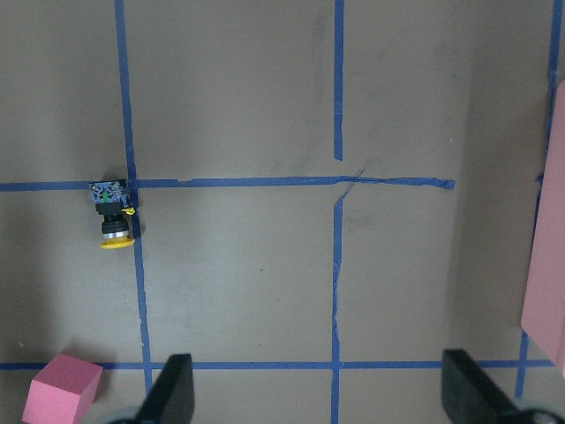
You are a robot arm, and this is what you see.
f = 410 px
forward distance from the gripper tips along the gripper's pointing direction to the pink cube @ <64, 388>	28.9 cm
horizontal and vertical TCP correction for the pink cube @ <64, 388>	Left 26.8 cm; down 17.4 cm
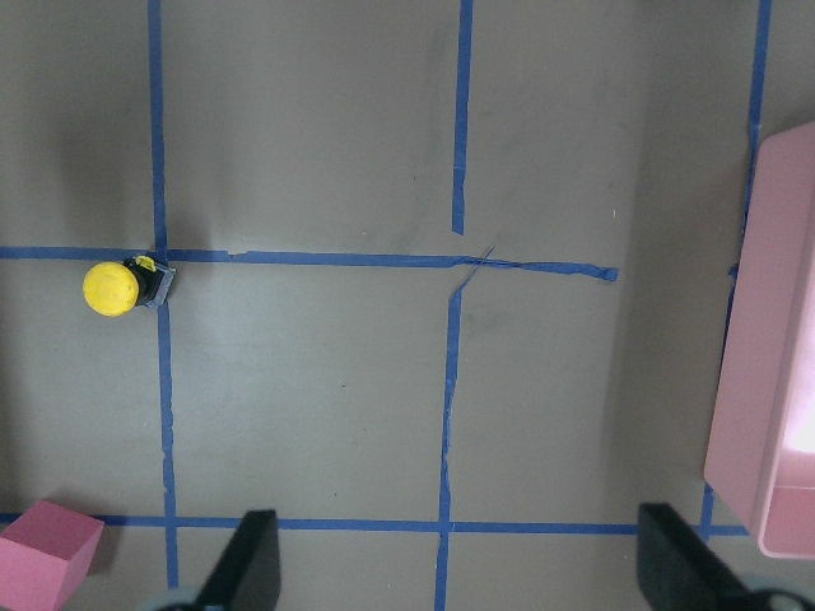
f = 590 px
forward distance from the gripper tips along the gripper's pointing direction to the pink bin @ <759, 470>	26.6 cm
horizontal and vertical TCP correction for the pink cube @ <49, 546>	Left 29.9 cm; down 16.2 cm
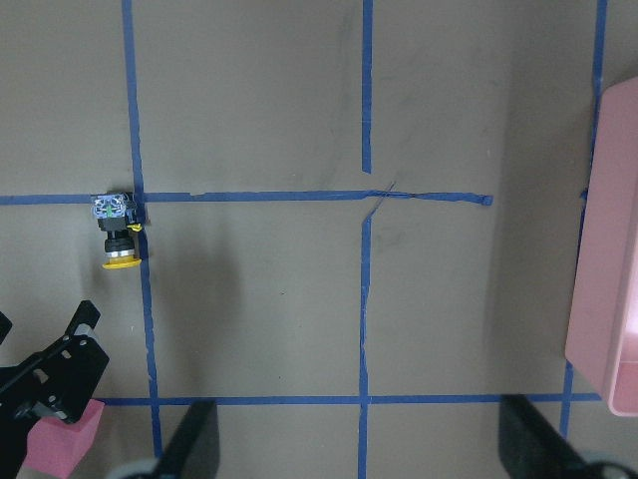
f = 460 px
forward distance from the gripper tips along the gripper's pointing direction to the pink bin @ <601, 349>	28.1 cm
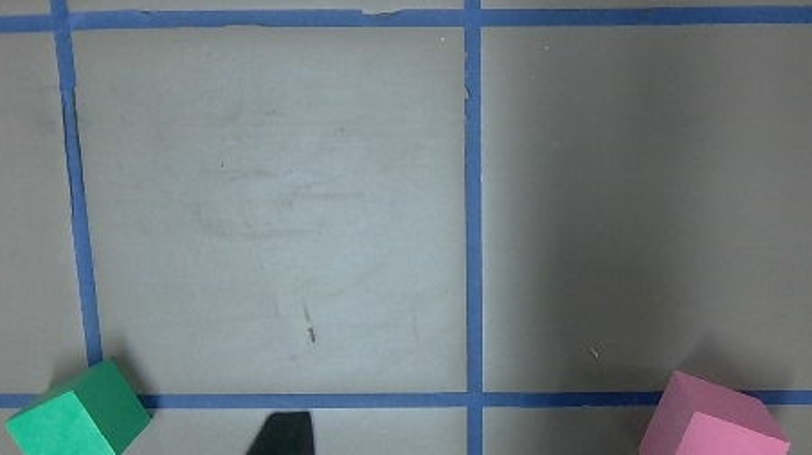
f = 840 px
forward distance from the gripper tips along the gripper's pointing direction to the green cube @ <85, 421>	29.0 cm
